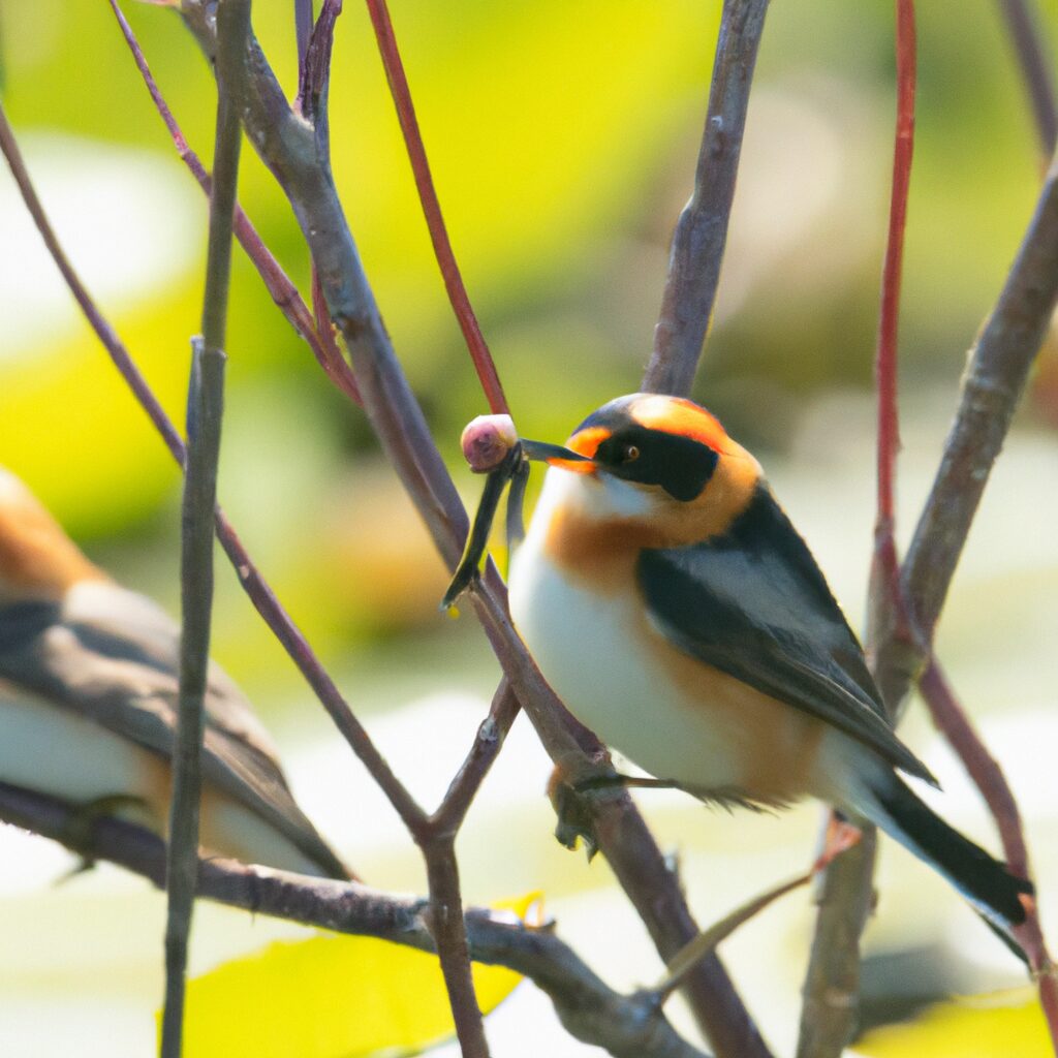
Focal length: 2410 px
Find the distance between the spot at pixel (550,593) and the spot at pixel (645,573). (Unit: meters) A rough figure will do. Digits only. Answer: 0.02
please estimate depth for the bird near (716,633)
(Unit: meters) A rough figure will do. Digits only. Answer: 0.40
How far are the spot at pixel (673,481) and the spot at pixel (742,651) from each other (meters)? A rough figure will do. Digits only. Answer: 0.03
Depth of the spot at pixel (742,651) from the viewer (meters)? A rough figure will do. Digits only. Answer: 0.41
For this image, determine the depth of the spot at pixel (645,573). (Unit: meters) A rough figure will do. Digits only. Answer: 0.41
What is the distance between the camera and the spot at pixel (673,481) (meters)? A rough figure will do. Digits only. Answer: 0.41
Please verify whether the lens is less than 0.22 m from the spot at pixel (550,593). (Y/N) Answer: N
